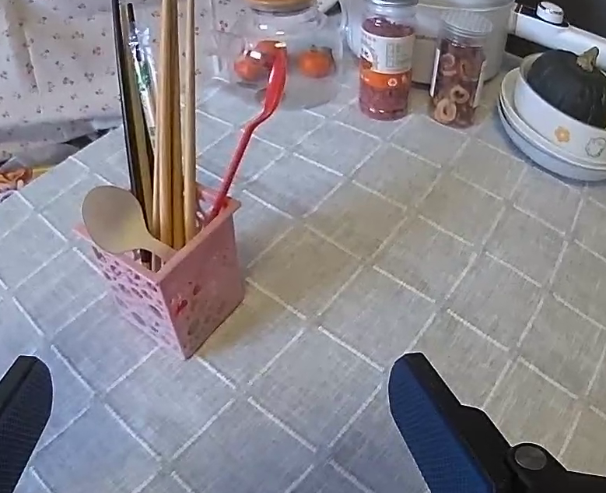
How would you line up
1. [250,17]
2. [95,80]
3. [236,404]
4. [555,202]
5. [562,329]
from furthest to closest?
[95,80] > [250,17] > [555,202] > [562,329] > [236,404]

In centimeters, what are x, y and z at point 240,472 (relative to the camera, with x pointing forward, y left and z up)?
(27.7, 3.5, -14.2)

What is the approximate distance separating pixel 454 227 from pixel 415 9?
214mm

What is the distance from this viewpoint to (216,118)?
1.695 ft

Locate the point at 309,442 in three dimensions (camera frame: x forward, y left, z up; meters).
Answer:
(0.291, -0.007, -0.126)

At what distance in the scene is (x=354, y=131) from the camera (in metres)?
0.500

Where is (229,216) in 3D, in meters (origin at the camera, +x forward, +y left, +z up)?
(0.288, 0.044, 0.018)

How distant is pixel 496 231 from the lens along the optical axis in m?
0.410

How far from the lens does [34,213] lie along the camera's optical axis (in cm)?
42.0

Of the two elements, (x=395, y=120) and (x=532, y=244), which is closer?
(x=532, y=244)

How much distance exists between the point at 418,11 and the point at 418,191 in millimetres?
206

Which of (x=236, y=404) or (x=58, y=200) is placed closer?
(x=236, y=404)

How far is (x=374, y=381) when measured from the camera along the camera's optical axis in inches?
12.58

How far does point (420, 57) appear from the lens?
517mm

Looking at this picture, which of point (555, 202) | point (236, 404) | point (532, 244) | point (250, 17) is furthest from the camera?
point (250, 17)

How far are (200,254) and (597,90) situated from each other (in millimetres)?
408

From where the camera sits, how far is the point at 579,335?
0.340 m

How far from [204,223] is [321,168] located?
0.598ft

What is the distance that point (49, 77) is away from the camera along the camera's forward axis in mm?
634

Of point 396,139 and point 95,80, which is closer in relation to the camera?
point 396,139

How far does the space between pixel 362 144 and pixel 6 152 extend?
58.3 cm

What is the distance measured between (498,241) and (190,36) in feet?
0.993

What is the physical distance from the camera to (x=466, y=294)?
368mm
